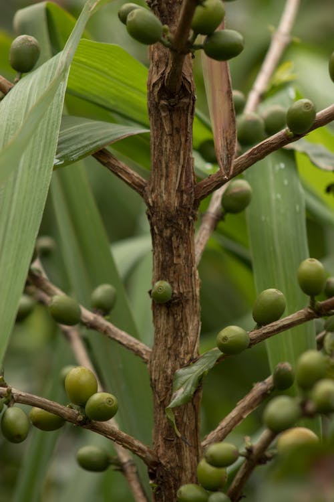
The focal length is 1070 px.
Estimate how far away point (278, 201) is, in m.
0.51
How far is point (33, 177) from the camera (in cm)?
35.6
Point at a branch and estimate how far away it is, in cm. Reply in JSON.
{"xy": [95, 319], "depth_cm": 45.2}
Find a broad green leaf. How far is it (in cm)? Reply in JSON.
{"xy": [87, 137], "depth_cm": 42.2}
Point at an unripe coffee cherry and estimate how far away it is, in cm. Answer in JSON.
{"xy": [224, 45], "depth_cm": 35.8}
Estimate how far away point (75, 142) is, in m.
0.42
